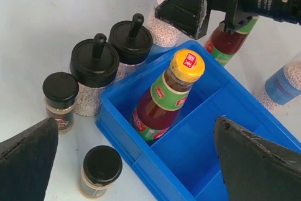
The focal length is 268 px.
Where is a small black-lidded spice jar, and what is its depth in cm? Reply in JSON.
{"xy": [100, 170], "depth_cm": 27.3}
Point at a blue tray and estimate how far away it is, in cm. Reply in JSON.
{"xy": [145, 161], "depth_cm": 34.6}
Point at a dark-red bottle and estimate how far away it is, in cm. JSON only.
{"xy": [165, 97], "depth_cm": 28.8}
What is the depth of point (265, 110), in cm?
40.0
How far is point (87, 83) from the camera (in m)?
0.337
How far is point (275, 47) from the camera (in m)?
0.624
